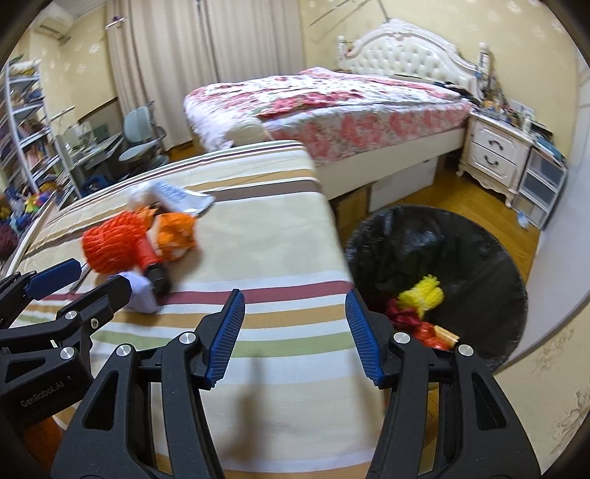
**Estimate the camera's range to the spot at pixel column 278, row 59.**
roughly 93.2 in

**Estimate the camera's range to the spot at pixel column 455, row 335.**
roughly 10.0 in

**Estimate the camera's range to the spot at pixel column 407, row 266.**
roughly 13.0 in

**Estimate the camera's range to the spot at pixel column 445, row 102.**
roughly 38.4 in

